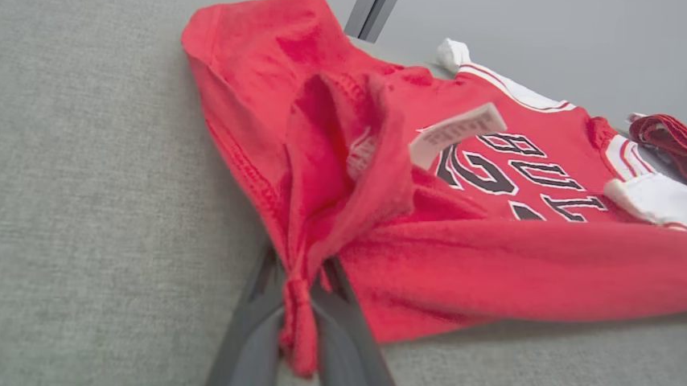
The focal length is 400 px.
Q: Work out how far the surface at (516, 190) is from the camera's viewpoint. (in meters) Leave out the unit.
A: 0.255
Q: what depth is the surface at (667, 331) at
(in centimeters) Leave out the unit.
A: 22.7
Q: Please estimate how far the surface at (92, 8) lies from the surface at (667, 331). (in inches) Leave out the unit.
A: 15.2
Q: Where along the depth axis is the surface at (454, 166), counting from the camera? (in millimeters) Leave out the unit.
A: 241
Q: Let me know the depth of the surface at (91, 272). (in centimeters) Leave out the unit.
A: 11.9
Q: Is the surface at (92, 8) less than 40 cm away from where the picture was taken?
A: Yes.
